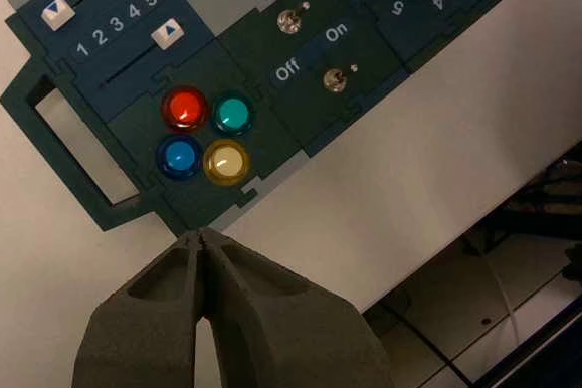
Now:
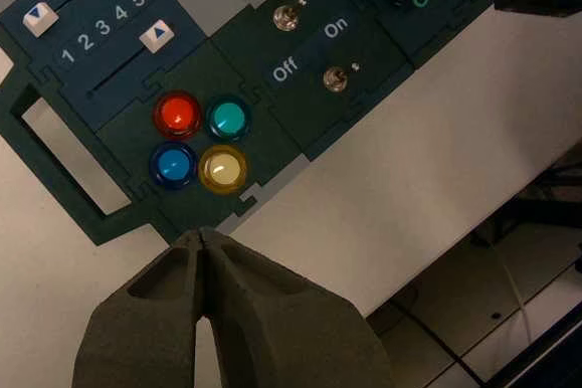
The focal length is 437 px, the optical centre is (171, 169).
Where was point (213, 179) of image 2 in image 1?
[217, 171]
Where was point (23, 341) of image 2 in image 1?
[26, 327]
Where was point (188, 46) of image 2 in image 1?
[196, 45]
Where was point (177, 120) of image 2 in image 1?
[184, 114]
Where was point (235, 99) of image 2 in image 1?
[240, 95]
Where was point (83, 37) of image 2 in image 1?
[98, 33]
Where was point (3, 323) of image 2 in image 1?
[7, 309]
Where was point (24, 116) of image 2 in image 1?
[38, 106]
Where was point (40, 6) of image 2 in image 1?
[59, 2]
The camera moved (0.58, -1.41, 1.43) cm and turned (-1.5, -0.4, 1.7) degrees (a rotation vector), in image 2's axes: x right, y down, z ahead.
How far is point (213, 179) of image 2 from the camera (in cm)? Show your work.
Same point in image 1: (217, 171)
Lens distortion: small
Corrected for the turn = (217, 171) rotated by (1.5, 0.4, -1.7) degrees = (220, 158)
Parallax in y = 158 - 179 = -21 px
Pixels from centre = 158 - 169 = -11 px
Depth = (focal length * move down - pixels from centre * move ahead) / parallax = (437 * (-1.41) - (-11) * 1.43) / (-21) = (-616.17 - (-15.73)) / (-21) = -600.44 / (-21) = 28.6 cm
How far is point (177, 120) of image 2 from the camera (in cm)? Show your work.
Same point in image 1: (184, 114)
Lens distortion: small
Corrected for the turn = (184, 114) rotated by (1.5, 0.4, -1.7) degrees = (185, 102)
Parallax in y = 102 - 120 = -18 px
Pixels from centre = 102 - 169 = -67 px
Depth = (focal length * move down - pixels from centre * move ahead) / parallax = (437 * (-1.41) - (-67) * 1.43) / (-18) = (-616.17 - (-95.81)) / (-18) = -520.36 / (-18) = 28.9 cm
